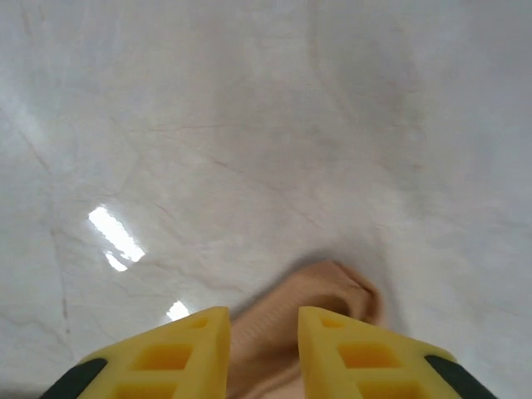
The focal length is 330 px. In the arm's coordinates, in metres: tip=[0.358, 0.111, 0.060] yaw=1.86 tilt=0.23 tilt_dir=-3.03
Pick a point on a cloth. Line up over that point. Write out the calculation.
Cloth: at (332, 283)
Spot straight below the gripper: (258, 261)
Gap right in the picture ≈ 0.030 m
Gap up in the picture ≈ -0.008 m
Picture right, in the arm's axes = (cos(yaw), sin(yaw)) = (cos(1.86), sin(1.86)) = (-0.285, 0.958)
Picture up, in the arm's axes = (-sin(yaw), cos(yaw)) = (-0.958, -0.285)
Move = gap right × picture right + gap up × picture up = 0.030 × (-0.285, 0.958) + (-0.008) × (-0.958, -0.285) = (-0.001, 0.031) m
Goal = tip + move = (0.358, 0.111) + (-0.001, 0.031) = (0.357, 0.142) m
Length of the move = √((-0.001)² + 0.031²) = 0.031 m
Already lined up (within 0.02 m)? 0.031 ≥ 0.02, so no
